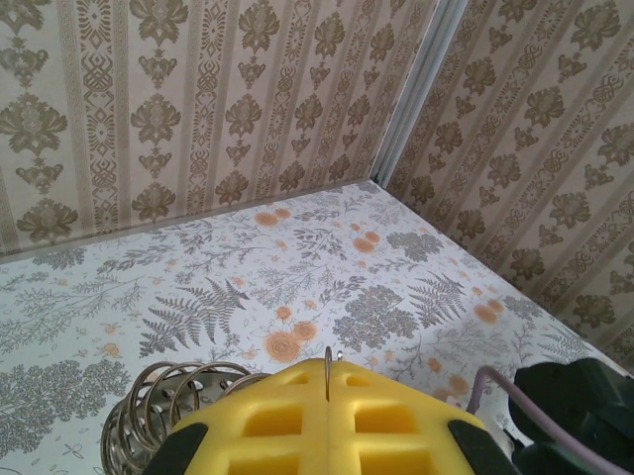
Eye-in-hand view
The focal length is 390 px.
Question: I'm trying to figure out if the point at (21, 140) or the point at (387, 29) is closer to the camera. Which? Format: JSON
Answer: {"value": "point at (21, 140)"}

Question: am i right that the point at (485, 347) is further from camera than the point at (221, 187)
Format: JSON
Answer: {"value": false}

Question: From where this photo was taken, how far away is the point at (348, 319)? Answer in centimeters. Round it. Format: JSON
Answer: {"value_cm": 56}

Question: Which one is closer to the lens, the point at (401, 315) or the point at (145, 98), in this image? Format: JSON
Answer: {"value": "point at (145, 98)"}

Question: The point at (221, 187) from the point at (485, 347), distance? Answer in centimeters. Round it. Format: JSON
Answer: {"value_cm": 51}

